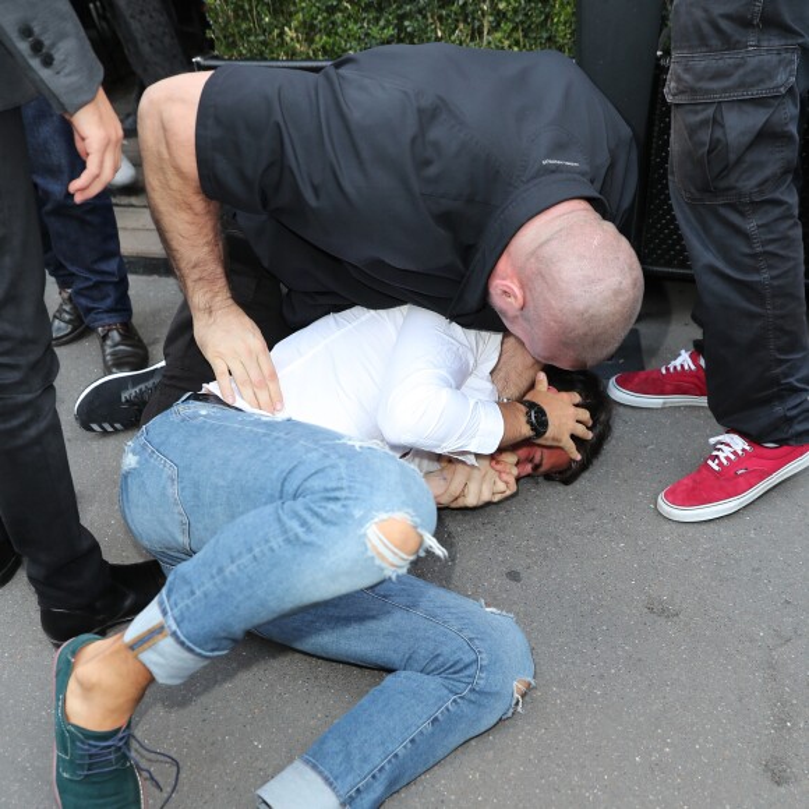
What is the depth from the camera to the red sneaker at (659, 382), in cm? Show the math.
Edges: (609, 381), (706, 377)
Actual size across the view ≈ 28.4 cm
Size in the image = √((706 - 609)² + (381 - 377)²) = 97 px
Focal length ≈ 920 px
Distance = focal length × actual size / size in the image = 920 × 28.4 / 97 = 269.4 cm
